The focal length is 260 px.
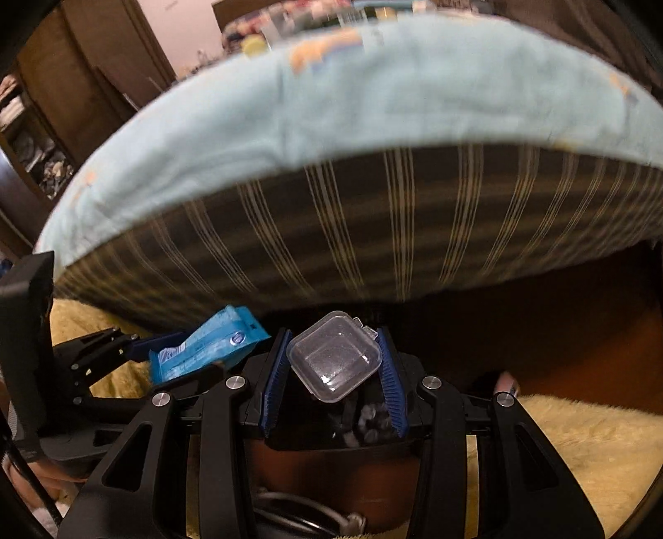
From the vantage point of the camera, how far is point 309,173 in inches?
4.81

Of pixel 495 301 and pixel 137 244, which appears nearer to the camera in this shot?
pixel 137 244

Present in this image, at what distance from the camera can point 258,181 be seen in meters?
0.126

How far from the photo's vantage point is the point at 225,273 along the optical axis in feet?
0.601

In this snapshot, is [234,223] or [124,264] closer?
[234,223]

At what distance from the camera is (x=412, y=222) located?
0.145 metres

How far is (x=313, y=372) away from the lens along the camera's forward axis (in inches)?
3.99

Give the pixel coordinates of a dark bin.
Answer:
[331,439]

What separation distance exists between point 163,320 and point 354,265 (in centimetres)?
26.2

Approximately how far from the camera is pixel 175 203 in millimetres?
136

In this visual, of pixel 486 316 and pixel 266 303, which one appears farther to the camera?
pixel 486 316

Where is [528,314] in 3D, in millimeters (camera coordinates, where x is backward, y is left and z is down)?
(-404, -408, 86)

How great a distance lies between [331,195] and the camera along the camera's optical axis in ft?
0.431

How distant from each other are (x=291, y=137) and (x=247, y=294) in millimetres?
137

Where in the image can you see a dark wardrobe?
[83,78]

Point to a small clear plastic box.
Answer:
(333,356)

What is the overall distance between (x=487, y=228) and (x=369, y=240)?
84mm

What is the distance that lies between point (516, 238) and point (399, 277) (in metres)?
0.102

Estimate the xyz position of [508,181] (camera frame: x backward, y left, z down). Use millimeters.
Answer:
(-114, -103, -53)

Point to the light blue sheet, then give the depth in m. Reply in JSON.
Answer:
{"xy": [373, 95], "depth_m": 0.101}

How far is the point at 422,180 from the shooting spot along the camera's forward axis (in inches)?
4.77
